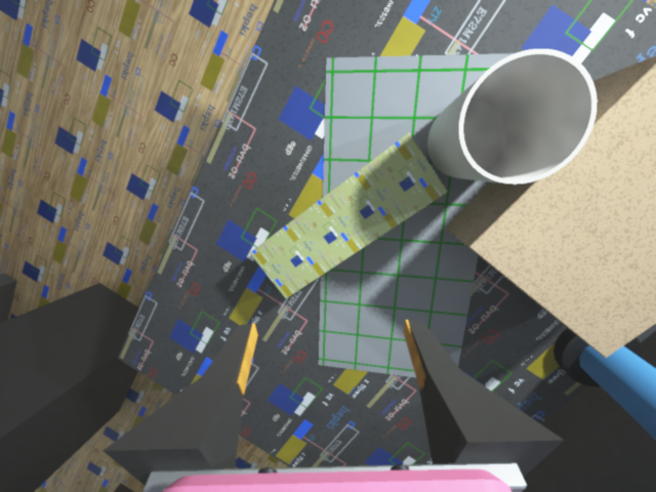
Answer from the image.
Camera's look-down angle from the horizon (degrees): 73°
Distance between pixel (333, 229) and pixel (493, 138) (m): 0.213 m
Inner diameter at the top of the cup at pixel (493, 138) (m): 0.085 m
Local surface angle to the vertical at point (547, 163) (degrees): 0°
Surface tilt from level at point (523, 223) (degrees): 0°
